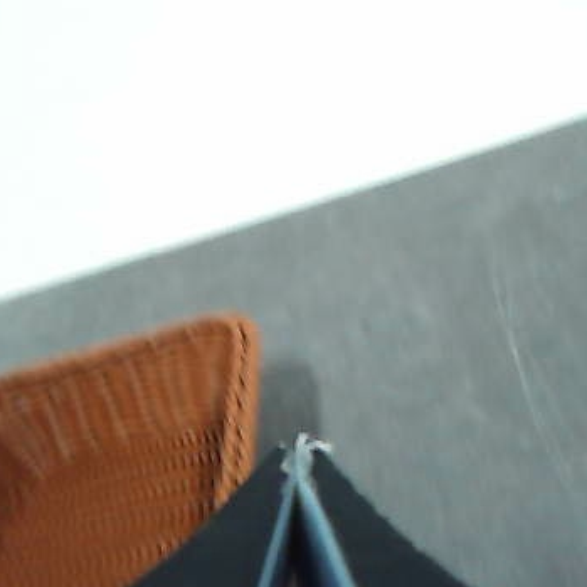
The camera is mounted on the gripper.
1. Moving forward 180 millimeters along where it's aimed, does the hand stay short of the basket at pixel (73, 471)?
yes
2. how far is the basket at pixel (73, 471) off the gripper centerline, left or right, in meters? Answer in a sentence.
The lateral move that lines the hand up with the basket at pixel (73, 471) is 0.138 meters left.
